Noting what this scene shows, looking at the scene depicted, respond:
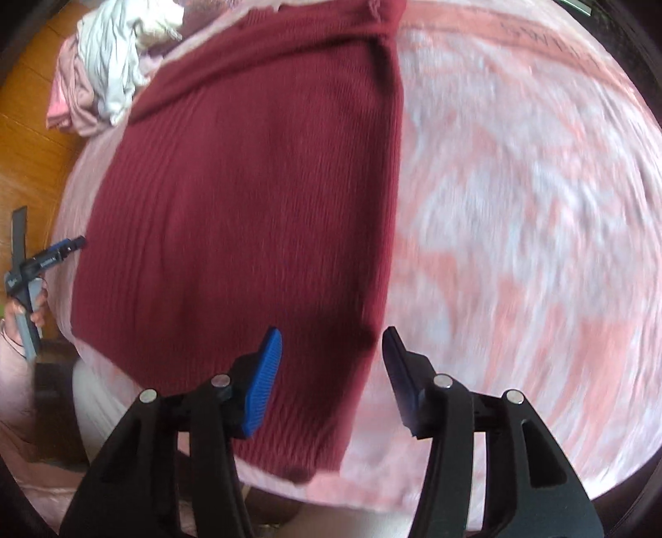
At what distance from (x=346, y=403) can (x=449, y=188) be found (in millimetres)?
159

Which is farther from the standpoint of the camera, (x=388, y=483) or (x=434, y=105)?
(x=434, y=105)

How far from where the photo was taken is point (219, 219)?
0.197m

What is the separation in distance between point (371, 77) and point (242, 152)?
137 millimetres

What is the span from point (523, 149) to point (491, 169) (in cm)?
4.4

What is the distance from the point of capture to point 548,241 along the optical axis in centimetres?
13.2

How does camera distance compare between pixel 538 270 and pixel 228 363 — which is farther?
pixel 228 363

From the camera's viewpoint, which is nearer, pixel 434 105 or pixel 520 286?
pixel 520 286

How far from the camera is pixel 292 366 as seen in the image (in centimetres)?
15.8

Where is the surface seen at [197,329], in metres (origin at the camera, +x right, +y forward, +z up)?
(-0.111, 0.184, -0.047)

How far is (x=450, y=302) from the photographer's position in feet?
0.479

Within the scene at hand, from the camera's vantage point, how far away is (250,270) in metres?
0.179

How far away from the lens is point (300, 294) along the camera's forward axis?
0.539 ft

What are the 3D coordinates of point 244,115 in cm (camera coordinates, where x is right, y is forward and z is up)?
(-9.1, 21.4, 15.9)

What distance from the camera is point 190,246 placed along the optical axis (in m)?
0.202

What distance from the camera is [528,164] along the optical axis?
0.143 metres

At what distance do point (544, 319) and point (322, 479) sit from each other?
7.67 inches

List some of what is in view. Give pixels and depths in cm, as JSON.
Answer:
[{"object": "pink-and-white mottled cloth", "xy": [516, 215], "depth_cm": 14.2}, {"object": "maroon ribbed garment", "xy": [240, 198], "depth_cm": 19.3}]
